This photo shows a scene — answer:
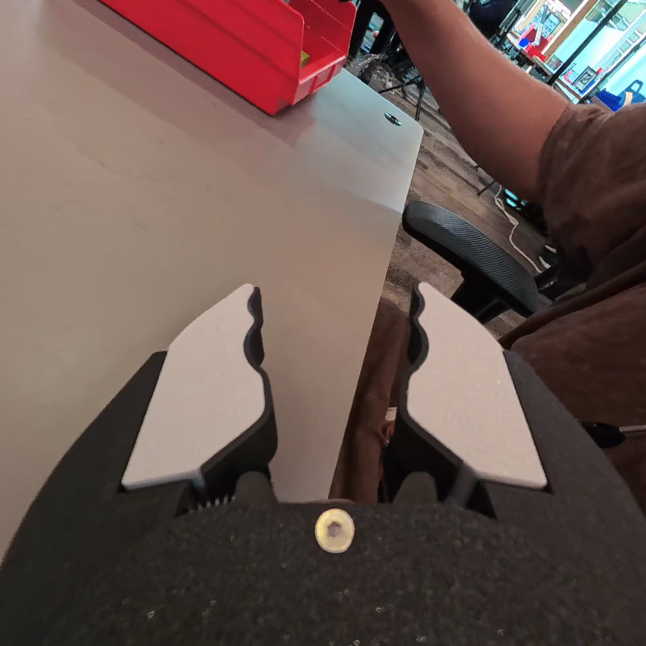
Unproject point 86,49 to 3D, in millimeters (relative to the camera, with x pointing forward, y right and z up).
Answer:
(289, -212, 249)

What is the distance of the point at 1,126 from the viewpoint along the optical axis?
0.214 metres

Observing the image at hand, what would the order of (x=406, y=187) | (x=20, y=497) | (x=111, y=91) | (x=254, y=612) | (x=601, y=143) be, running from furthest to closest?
(x=406, y=187), (x=601, y=143), (x=111, y=91), (x=20, y=497), (x=254, y=612)

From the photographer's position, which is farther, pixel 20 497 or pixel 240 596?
pixel 20 497

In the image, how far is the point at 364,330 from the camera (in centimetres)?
25.9

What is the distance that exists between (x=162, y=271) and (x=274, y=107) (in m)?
0.259

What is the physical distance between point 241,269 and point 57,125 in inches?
6.55

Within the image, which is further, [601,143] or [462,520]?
[601,143]

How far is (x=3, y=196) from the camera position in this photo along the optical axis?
7.56 inches

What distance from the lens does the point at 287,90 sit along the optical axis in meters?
0.333

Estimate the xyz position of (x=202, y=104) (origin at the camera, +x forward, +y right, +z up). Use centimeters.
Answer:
(32.1, -12.1, 22.3)

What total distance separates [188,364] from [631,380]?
0.292m

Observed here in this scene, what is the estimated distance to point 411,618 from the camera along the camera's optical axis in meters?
0.042

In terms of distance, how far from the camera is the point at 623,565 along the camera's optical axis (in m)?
0.048

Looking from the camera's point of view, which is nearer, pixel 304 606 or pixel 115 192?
pixel 304 606

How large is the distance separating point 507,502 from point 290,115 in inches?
17.67

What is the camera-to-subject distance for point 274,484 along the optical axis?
0.176m

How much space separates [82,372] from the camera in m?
0.165

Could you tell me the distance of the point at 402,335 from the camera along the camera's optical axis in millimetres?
387

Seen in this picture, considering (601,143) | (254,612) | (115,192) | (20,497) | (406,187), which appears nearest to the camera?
(254,612)

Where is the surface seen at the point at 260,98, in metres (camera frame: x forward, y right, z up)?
(0.350, -0.068, 0.254)

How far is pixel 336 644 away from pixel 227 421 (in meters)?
0.043

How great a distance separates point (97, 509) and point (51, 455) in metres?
0.118
